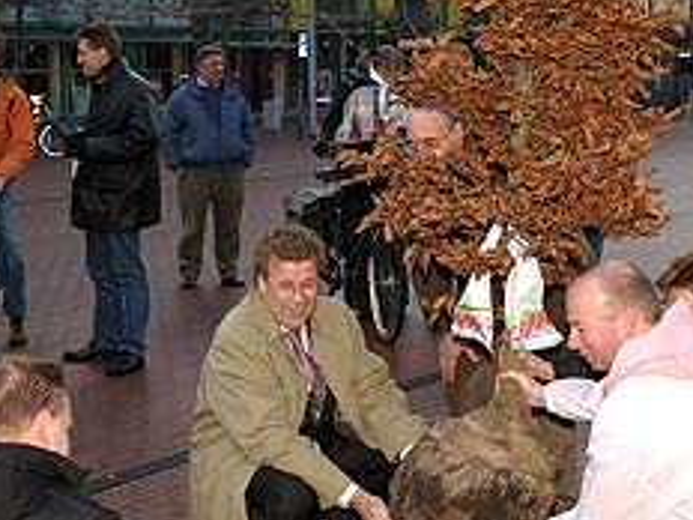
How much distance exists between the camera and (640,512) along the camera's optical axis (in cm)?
412

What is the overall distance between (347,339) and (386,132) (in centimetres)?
74

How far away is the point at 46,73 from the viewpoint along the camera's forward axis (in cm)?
3845

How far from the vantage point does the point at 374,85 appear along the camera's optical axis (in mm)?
12337

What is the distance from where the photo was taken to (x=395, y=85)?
5.43m

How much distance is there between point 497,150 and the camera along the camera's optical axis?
533cm

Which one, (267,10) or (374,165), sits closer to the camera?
(374,165)

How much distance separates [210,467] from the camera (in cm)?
513

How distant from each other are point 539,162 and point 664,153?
29.1m

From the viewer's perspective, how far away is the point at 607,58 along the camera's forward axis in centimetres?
520

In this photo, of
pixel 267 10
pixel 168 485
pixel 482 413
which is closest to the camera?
pixel 482 413

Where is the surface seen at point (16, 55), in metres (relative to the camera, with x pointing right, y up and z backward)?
(-7.70, 4.78, -36.71)

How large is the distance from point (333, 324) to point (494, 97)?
0.95m

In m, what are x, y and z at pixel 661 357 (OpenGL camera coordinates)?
(0.83, -0.25, -4.08)

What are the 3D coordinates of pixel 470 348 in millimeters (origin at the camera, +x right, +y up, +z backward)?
(462, -327, -5810)

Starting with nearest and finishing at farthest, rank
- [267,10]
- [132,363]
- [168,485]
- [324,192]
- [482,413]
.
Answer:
[482,413] → [168,485] → [132,363] → [324,192] → [267,10]

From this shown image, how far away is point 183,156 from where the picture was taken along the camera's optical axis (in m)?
12.1

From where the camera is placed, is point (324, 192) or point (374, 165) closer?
point (374, 165)

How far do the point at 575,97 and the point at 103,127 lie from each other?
4.47 metres

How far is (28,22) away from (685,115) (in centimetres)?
3340

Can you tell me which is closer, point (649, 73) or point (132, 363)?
point (649, 73)

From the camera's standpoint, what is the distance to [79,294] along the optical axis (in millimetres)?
12391

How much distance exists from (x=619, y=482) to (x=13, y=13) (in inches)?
1363
